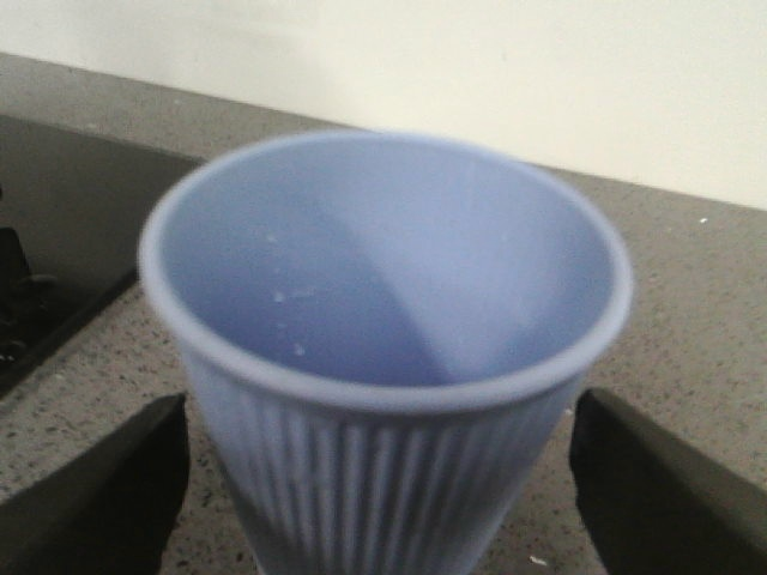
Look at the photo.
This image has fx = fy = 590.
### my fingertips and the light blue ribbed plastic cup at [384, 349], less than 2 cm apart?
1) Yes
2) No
2

